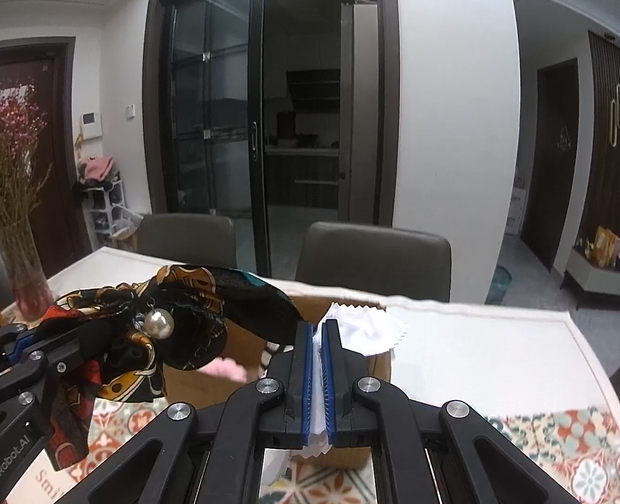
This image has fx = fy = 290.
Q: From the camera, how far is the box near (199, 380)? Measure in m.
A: 0.228 m.
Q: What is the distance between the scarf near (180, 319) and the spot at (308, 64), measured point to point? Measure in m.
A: About 3.657 m, straight-line.
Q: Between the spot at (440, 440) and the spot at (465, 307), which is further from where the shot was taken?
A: My answer is the spot at (465, 307).
